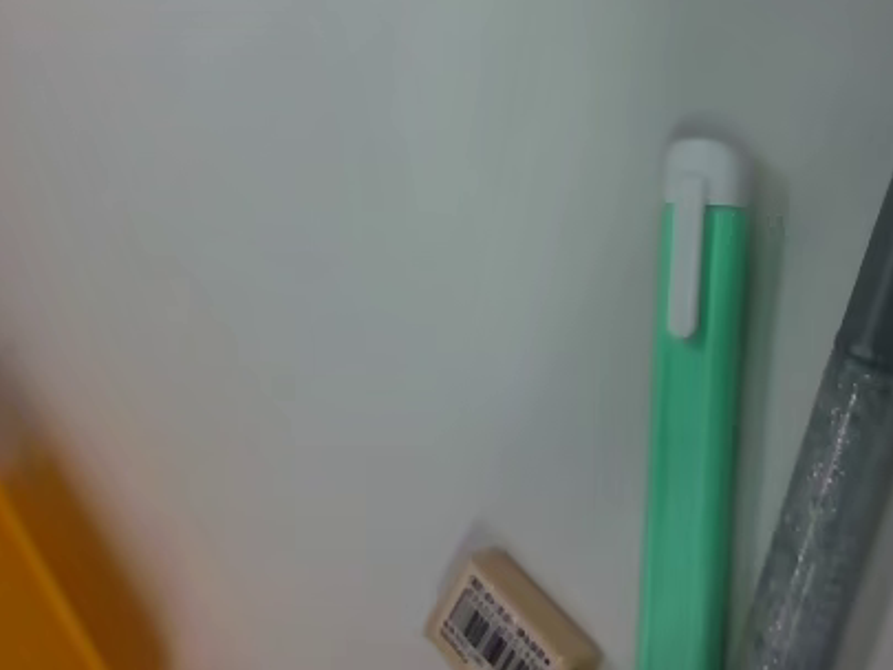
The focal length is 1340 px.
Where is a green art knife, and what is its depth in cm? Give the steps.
Location: (691, 444)
Opposite edges: (648, 419), (736, 424)
Span in pixels = √((736 - 648)² + (424 - 419)²) = 88 px
Physical span ≈ 1.6 cm
Distance = focal length · physical span / span in pixels = 1340 · 1.6 / 88 = 24.4 cm
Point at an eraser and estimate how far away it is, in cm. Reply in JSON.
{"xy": [510, 638], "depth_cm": 26.7}
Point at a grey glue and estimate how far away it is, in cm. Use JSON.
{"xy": [850, 485], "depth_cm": 22.6}
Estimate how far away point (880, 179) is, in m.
0.240
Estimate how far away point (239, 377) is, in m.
0.343
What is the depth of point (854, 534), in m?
0.227
